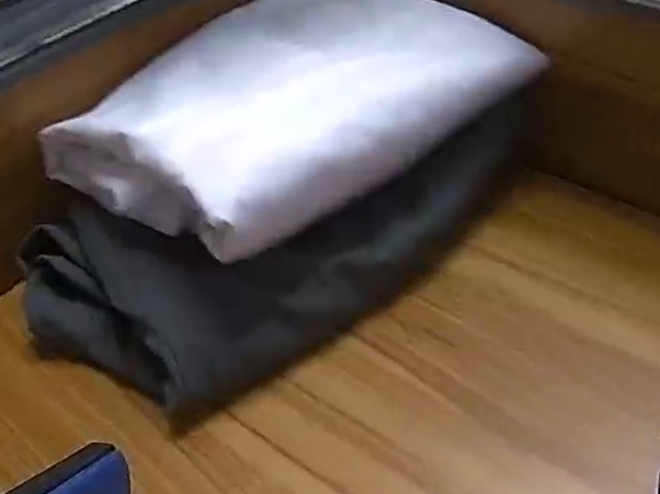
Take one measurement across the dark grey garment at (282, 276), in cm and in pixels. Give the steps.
Physical size ≈ 25.8 cm
Edge pixels: (31, 335), (459, 235)
Size in pixels = √((459 − 31)² + (335 − 235)²) = 440 px
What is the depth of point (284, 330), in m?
0.41
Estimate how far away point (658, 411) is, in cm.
36.9
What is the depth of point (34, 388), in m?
0.42
